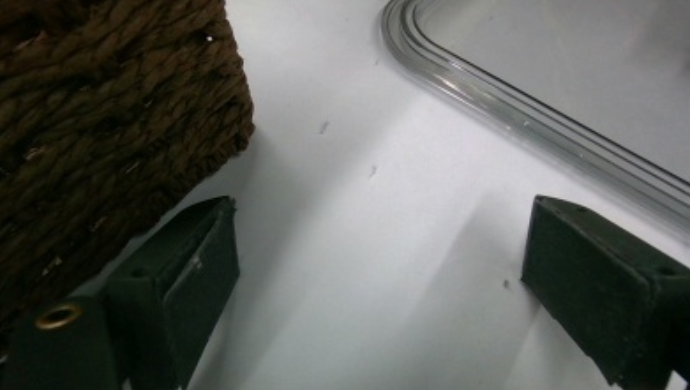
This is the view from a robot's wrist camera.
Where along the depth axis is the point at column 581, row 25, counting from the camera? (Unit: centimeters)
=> The camera is 14.9 cm from the point at column 581, row 25.
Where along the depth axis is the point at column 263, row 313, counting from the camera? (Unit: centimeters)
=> The camera is 9.4 cm from the point at column 263, row 313.
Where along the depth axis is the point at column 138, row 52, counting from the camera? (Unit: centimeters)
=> The camera is 7.3 cm from the point at column 138, row 52.
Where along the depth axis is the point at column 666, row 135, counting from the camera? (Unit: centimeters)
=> The camera is 12.3 cm from the point at column 666, row 135.
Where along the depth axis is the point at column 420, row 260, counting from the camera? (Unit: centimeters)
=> The camera is 10.2 cm from the point at column 420, row 260.
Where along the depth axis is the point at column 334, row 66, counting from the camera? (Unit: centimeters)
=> The camera is 13.6 cm from the point at column 334, row 66.
